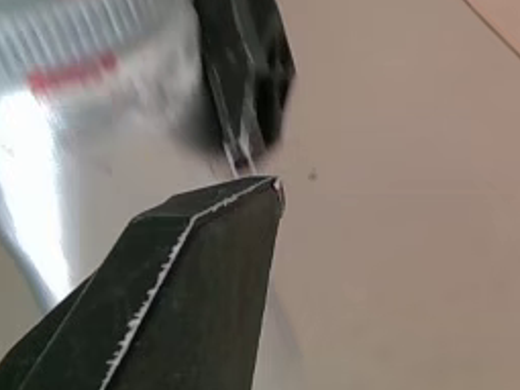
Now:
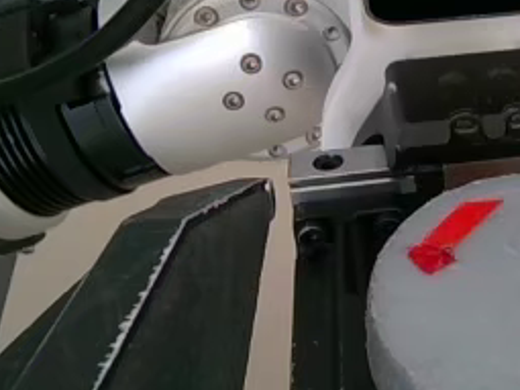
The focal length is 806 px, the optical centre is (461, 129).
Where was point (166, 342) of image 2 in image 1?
on the gripper
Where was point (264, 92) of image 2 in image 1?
out of view
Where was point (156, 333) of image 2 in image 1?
on the gripper
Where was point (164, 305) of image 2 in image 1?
on the gripper
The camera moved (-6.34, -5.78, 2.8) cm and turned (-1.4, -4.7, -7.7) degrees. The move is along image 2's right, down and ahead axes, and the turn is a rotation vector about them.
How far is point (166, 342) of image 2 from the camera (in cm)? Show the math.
In image 1: it moves with the camera, so can't triangulate
Depth by eye ≈ 6.9 cm
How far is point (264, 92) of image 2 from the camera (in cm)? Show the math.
In image 1: out of view, so can't triangulate
Depth by eye ≈ 21.4 cm
